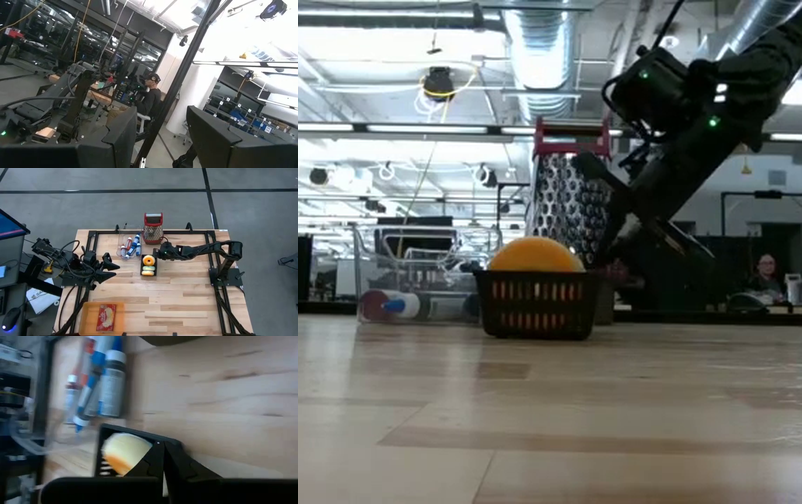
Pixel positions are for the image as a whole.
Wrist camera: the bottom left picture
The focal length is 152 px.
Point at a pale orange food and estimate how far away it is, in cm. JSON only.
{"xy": [122, 451], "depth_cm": 13.7}
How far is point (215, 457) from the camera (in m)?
0.148
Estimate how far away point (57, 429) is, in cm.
39.6
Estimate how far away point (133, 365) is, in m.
0.228
